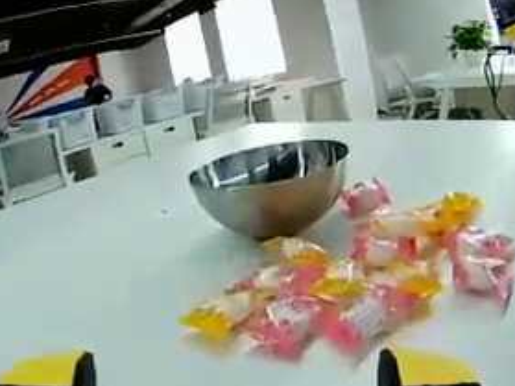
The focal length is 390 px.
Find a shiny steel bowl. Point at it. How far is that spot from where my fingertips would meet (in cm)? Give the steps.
Where the fingertips would meet: at (226, 319), depth ~ 12.4 cm
Shiny steel bowl: at (263, 191), depth ~ 38.5 cm
Ahead = object depth - fingertip depth = 38.5 - 12.4 = 26.1 cm
Right of the fingertips ~ 3.1 cm
Down from the fingertips ~ -2.9 cm
Straight-line distance = sqrt(ahead**2 + right**2 + down**2) = sqrt(26.1**2 + 3.1**2 + (-2.9)**2) = 26.4 cm
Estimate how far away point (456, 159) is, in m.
0.59
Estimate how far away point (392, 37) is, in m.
4.70
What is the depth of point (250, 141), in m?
1.18
